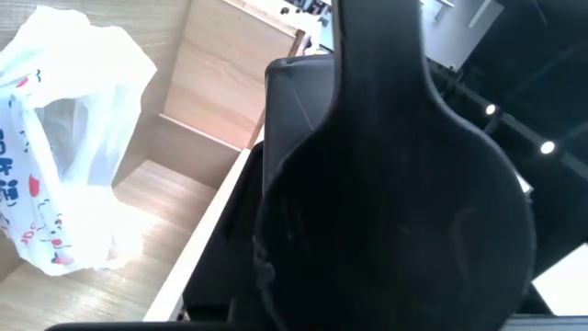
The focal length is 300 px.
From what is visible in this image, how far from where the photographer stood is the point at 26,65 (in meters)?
0.29

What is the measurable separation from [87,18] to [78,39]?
0.267 ft

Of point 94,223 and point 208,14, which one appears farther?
point 208,14

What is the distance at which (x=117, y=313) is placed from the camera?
1.428 ft

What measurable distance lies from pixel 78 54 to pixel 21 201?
182 mm

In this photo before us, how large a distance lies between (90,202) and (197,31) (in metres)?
0.44

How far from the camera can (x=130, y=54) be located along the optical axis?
1.289ft

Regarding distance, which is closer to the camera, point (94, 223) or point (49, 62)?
point (49, 62)

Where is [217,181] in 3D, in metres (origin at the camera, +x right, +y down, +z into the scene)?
(-0.195, 0.044, 0.776)

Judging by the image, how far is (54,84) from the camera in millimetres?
304

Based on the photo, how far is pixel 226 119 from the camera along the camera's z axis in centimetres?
73.2

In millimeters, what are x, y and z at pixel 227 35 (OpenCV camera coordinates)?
(-149, -294, 681)

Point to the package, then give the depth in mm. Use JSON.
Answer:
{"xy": [96, 207], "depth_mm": 455}

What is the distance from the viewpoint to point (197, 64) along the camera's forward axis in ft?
2.34

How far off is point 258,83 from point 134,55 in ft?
1.08

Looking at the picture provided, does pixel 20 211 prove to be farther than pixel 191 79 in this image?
No

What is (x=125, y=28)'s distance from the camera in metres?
0.47

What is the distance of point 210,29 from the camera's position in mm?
680
